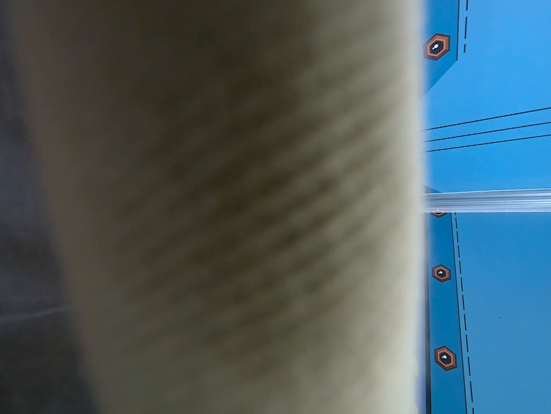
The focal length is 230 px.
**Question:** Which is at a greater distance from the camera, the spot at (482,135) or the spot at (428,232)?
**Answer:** The spot at (428,232).

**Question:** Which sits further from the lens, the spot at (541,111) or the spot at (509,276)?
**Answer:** The spot at (509,276).

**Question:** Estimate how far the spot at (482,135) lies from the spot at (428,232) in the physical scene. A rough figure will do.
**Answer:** ~29 centimeters.

